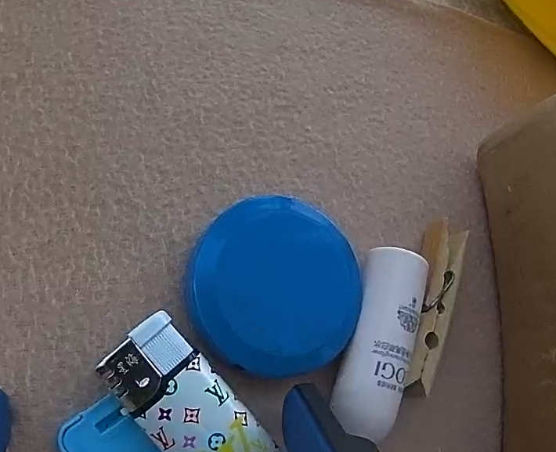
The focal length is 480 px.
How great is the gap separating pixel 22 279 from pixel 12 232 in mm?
14

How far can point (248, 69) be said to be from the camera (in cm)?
15.9

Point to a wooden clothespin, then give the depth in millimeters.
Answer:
(439, 308), 147 millimeters

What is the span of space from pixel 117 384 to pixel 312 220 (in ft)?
0.22

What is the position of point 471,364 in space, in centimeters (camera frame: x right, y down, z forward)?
(7.1, 4.6, 15.7)

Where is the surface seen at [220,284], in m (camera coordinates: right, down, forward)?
(-0.014, 0.015, 0.118)

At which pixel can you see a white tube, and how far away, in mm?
(378, 342), 126 mm

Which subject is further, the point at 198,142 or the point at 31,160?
the point at 198,142

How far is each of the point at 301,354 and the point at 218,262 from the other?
32mm

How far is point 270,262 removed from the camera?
0.12 m

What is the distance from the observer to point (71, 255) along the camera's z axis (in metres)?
0.12

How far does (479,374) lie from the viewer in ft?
0.52

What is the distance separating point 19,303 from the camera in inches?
4.32

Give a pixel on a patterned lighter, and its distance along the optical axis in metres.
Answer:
(220,440), 0.106 metres

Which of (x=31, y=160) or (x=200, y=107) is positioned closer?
(x=31, y=160)

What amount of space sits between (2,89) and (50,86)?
0.01m

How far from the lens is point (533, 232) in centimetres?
15.0

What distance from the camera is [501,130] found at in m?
0.17

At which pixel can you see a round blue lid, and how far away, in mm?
(275,284), 124 mm

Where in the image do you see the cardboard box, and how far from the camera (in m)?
[549, 339], 0.138 m

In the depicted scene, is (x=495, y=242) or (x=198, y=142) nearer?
(x=198, y=142)

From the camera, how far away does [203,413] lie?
0.349 feet
